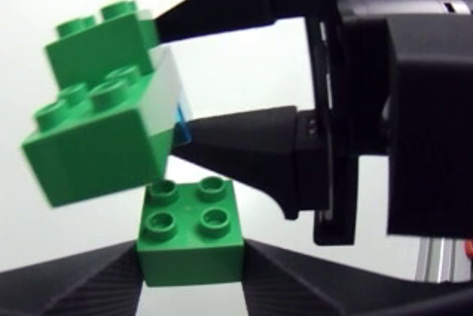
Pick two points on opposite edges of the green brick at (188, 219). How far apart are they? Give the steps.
True size ≈ 3.2 cm
Opposite edges: (186, 183), (192, 283)
Apparent size = √((192 − 186)² + (283 − 183)²) = 100 px
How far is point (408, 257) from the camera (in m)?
0.295
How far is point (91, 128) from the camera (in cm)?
7.2
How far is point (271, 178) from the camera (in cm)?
12.7
